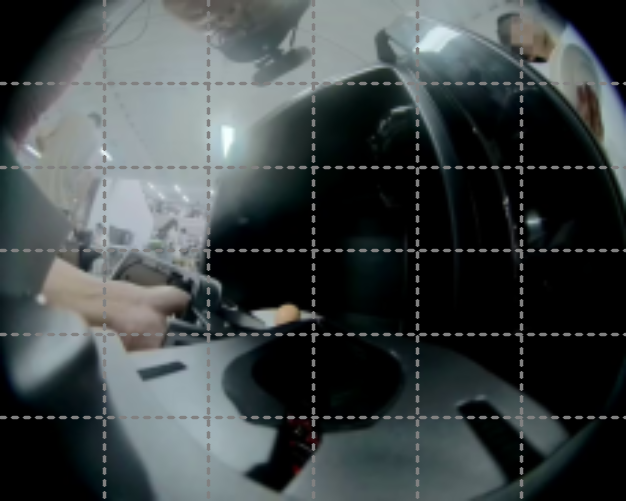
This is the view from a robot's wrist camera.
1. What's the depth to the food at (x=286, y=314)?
9 in
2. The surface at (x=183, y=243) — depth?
122 in
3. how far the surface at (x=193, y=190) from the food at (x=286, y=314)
188 in
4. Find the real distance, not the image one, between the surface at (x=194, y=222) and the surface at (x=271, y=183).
175 in
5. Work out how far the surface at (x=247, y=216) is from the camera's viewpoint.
11 in
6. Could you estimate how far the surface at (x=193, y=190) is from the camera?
125 in
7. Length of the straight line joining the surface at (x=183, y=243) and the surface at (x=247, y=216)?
172 in
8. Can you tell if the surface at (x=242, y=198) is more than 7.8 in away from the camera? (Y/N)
Y
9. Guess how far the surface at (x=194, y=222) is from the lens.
130 in
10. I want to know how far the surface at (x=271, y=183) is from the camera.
12 in
